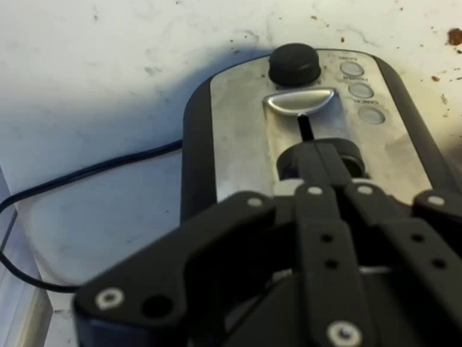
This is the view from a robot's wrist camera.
Q1. Can you estimate how wide the round black knob actually is, in mm? A rough figure will do. Just the number.
A1. 27

Q2. From this vantage point, how far off is the round black knob, in mm? A rough figure will do. Just the number.
A2. 230

